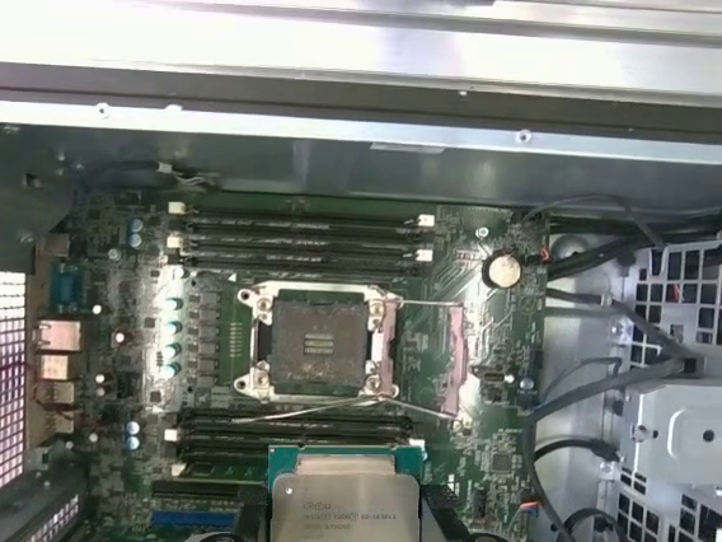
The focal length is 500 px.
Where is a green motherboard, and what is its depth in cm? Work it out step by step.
Position in the image: (384, 302)
Endpoints: (78, 384), (537, 389)
Apparent size = √((537 - 78)² + (389 - 384)²) = 459 px
Real size ≈ 29.3 cm
Depth = focal length × real size / apparent size = 500 × 29.3 / 459 = 31.9 cm
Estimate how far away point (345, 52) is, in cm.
33.8
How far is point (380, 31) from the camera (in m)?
0.34
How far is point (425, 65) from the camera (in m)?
0.34
